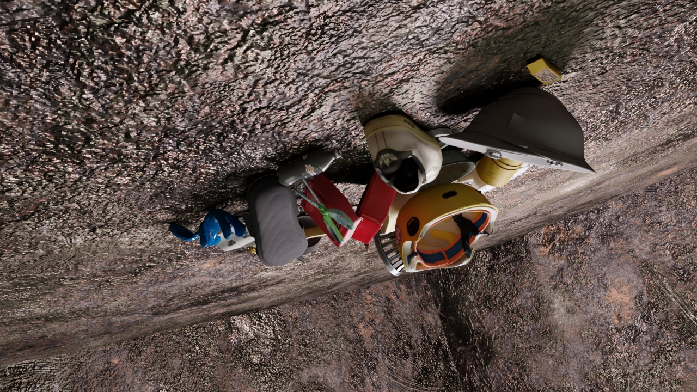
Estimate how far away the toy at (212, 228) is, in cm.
92.9
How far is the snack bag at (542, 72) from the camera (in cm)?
72.9
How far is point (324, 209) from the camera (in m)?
0.878
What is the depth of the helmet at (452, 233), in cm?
107.0
